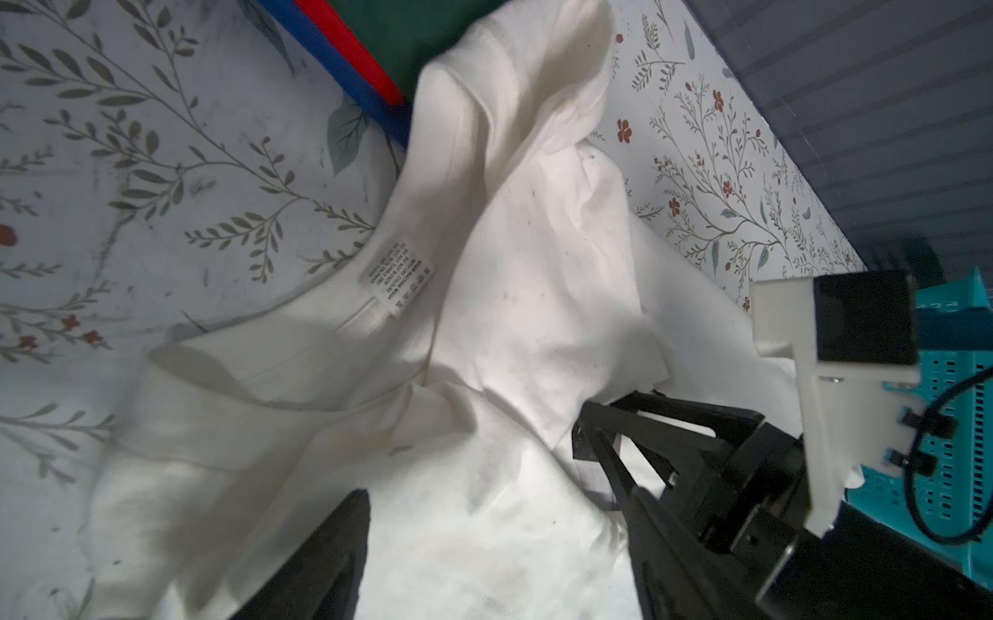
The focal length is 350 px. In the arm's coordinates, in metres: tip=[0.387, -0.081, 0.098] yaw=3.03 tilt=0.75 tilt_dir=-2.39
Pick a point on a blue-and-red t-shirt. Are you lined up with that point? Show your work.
Blue-and-red t-shirt: pixel (349, 48)
Spot straight below the gripper: (431, 462)
Offset right in the picture ≈ -0.033 m
Offset up in the picture ≈ 0.145 m
Picture right, in the arm's axes = (cos(yaw), sin(yaw)) = (cos(3.03), sin(3.03)) = (-0.994, 0.111)
Picture up, in the arm's axes = (-sin(yaw), cos(yaw)) = (-0.111, -0.994)
Move = offset right · picture right + offset up · picture up = -0.033 · (-0.994, 0.111) + 0.145 · (-0.111, -0.994) = (0.017, -0.148) m
Goal = tip + move = (0.387, -0.081) + (0.017, -0.148) = (0.404, -0.229) m
Length of the move = √(0.017² + (-0.148)²) = 0.149 m
Lined up (within 0.02 m)? 0.149 ≥ 0.02, so no
